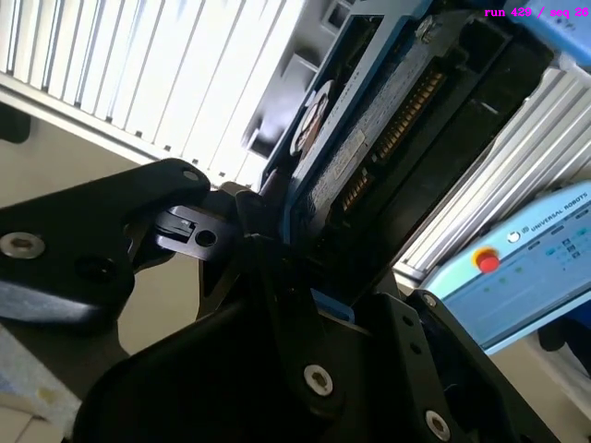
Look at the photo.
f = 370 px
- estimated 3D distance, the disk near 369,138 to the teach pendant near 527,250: 0.54 m
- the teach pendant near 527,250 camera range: 0.53 m
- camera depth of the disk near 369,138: 0.10 m
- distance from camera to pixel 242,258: 0.10 m
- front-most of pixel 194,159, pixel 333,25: pixel 333,25
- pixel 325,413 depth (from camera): 0.06 m
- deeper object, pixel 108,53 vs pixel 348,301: pixel 108,53
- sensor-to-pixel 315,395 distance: 0.06 m
